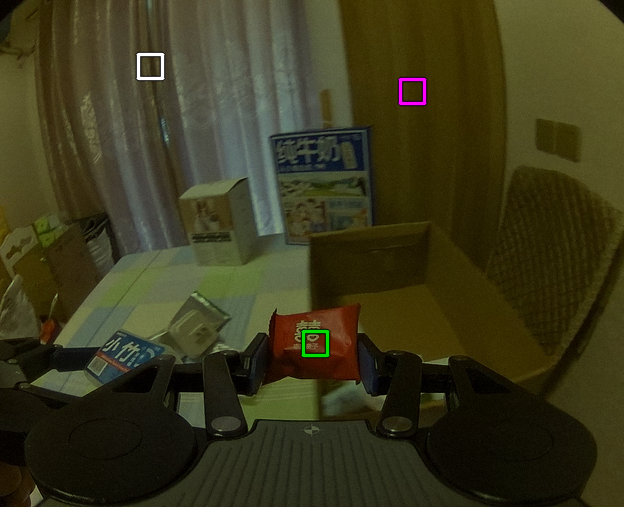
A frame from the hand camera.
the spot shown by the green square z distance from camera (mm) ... 130
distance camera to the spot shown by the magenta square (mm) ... 628
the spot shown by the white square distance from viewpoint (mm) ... 1093
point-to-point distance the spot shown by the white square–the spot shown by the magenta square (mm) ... 1361
